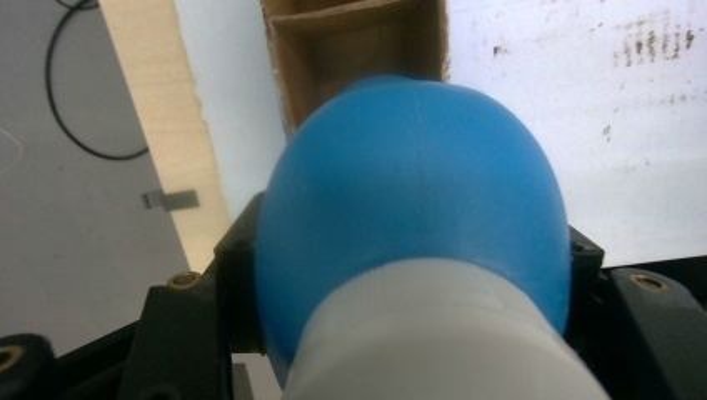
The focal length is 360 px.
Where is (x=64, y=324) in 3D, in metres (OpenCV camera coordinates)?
(-1.029, 0.440, 1.275)

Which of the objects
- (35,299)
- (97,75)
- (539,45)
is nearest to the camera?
(539,45)

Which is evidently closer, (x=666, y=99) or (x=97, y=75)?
(x=666, y=99)

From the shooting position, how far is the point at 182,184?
0.42 meters

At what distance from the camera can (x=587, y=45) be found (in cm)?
34.5

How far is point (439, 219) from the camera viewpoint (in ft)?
0.21

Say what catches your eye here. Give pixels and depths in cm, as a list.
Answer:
- bottle [412,209]: 6.6 cm

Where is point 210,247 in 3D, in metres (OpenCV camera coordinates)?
(-0.175, 0.058, 0.444)

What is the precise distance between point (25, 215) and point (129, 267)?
34.9cm

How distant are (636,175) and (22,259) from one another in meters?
1.63

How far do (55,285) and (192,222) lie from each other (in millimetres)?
1168

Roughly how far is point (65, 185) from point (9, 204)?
0.20 m

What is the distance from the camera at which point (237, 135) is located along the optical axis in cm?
38.7

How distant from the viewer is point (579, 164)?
0.38 meters

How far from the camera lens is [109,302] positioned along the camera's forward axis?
1.24 meters

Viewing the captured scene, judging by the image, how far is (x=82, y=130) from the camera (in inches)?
41.45

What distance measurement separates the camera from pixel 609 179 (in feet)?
1.27

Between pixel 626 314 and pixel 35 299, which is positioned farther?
pixel 35 299
